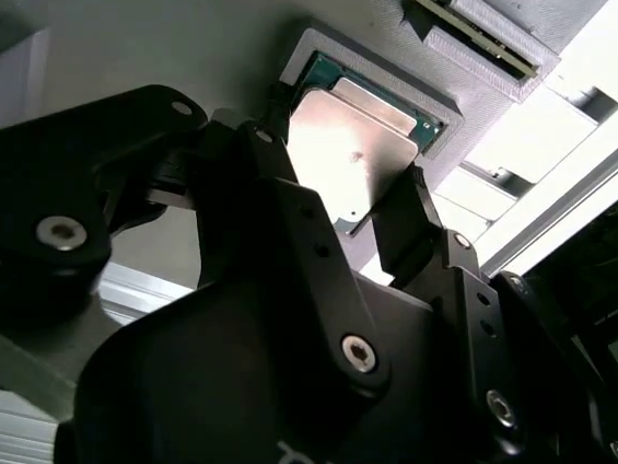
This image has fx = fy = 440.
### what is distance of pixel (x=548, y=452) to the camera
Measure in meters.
0.084 m

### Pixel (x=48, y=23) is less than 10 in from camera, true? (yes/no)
yes

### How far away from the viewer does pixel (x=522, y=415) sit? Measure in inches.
3.0 in

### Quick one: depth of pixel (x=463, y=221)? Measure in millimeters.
189 mm

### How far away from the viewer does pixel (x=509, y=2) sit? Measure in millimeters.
124 mm

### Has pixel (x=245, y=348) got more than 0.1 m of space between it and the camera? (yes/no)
no

